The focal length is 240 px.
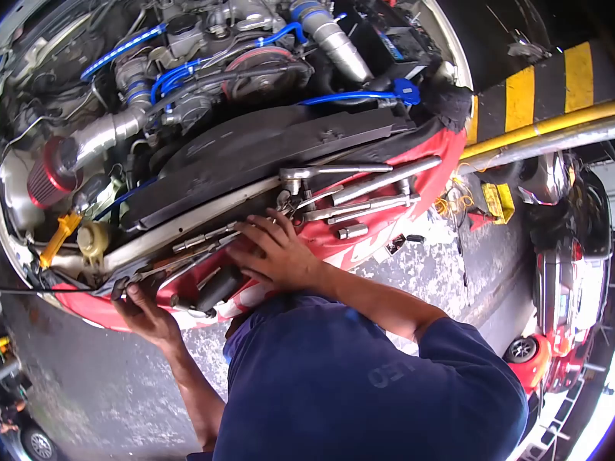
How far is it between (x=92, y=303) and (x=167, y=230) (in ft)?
1.48

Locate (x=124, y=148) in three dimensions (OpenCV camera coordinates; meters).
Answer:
(-0.528, -0.244, 0.510)

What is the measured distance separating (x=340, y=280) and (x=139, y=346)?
1.93 meters

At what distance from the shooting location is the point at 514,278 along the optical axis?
9.673 feet

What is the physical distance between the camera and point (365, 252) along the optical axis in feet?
2.07

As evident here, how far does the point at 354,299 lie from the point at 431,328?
147mm

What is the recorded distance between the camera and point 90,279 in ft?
1.07

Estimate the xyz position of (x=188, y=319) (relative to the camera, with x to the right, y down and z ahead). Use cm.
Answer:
(-31.5, 23.9, 54.5)

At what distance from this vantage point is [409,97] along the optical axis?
440mm

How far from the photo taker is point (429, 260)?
6.960 ft

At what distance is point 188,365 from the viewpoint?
0.32 m

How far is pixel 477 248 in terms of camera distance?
2.40m

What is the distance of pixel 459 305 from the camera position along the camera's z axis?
234.6 centimetres

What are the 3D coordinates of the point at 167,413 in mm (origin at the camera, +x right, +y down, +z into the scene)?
(-1246, 1657, 1375)

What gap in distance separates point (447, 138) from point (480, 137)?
4.893ft

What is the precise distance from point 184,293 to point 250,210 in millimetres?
214

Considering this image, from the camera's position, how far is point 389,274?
2017mm
